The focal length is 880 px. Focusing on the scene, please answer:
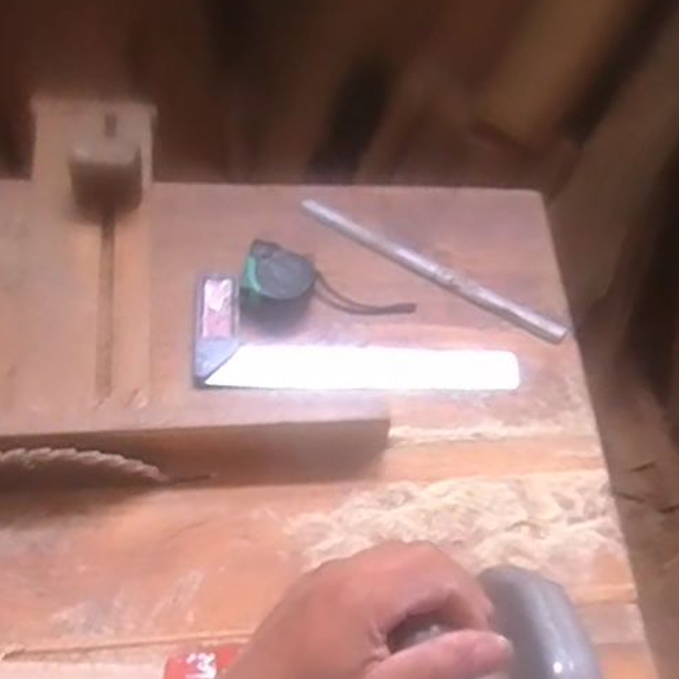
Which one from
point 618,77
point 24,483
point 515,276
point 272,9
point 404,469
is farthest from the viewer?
point 272,9

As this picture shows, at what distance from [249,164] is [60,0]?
472mm

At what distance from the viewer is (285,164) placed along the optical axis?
1602 millimetres

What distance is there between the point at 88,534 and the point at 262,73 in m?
1.099

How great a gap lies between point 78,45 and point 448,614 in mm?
1543

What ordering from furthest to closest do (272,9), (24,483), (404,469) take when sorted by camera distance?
(272,9)
(404,469)
(24,483)

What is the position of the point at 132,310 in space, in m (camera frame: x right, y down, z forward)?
(-0.196, -0.027, 0.828)

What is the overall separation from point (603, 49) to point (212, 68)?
701 mm

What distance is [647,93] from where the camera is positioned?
131.2cm

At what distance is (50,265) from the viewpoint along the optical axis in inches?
33.66

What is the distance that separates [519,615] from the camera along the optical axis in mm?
457

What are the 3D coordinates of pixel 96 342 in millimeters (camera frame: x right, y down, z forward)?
(-223, 3, 798)

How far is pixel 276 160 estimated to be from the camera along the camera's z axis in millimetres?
1608

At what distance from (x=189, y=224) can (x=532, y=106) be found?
74.0 centimetres

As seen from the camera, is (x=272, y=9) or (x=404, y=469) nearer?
(x=404, y=469)

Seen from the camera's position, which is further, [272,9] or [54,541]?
[272,9]

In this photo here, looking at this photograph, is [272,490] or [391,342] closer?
[272,490]

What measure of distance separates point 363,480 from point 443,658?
39.4 cm

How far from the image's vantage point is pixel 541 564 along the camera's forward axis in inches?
29.48

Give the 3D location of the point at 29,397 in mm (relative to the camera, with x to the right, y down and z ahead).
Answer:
(-268, 50, 749)

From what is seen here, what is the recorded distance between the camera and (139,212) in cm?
87.5

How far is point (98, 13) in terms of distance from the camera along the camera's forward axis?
5.463 feet

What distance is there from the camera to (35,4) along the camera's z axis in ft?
5.370
